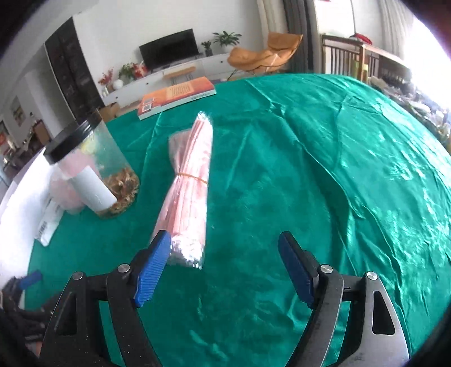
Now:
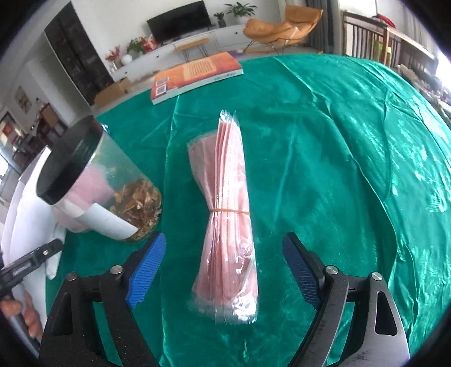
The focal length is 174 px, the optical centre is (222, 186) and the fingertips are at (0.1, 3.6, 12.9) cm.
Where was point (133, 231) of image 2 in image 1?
[112, 201]
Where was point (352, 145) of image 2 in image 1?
[300, 134]
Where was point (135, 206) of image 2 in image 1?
[117, 183]
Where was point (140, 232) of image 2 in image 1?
[118, 205]
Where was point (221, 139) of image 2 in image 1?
[194, 131]
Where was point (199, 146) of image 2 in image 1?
[177, 137]
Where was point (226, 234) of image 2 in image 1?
[184, 191]
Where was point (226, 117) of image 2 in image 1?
[202, 116]
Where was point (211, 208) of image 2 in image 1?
[177, 172]
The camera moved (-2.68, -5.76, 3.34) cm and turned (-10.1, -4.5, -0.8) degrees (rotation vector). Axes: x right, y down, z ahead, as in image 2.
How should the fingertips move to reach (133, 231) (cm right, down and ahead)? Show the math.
Match in image 1: (112, 201)
Lens distortion: large, but it mostly cancels out here
Without the rotation = (112, 201) rotated by (10.1, 4.5, 0.8) degrees = (130, 169)
Parallax in y = 169 - 231 = -62 px
Pixels from centre = 169 - 186 = -17 px
Depth = (focal length × move down - pixels from centre × move ahead) / parallax = (174 × (-5.76) - (-17) × 3.34) / (-62) = (-1002.24 - (-56.78)) / (-62) = -945.46 / (-62) = 15.2 cm
Right of the camera ≈ -8.8 cm
Down from the camera ≈ 4.4 cm
Offset = (right, down, depth) - fingertips = (-8.8, 4.4, 15.2) - (0.1, 3.6, 12.9) = (-8.9, 0.8, 2.3) cm
Between the fingers? no
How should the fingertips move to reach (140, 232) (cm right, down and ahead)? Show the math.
Match in image 1: (118, 205)
Lens distortion: large, but it mostly cancels out here
Without the rotation = (118, 205) rotated by (10.1, 4.5, 0.8) degrees = (136, 173)
Parallax in y = 173 - 232 = -59 px
Pixels from centre = 173 - 186 = -13 px
Depth = (focal length × move down - pixels from centre × move ahead) / parallax = (174 × (-5.76) - (-13) × 3.34) / (-59) = (-1002.24 - (-43.42)) / (-59) = -958.82 / (-59) = 16.3 cm
Right of the camera ≈ -8.6 cm
Down from the camera ≈ 4.7 cm
Offset = (right, down, depth) - fingertips = (-8.6, 4.7, 16.3) - (0.1, 3.6, 12.9) = (-8.7, 1.1, 3.4) cm
Between the fingers? no
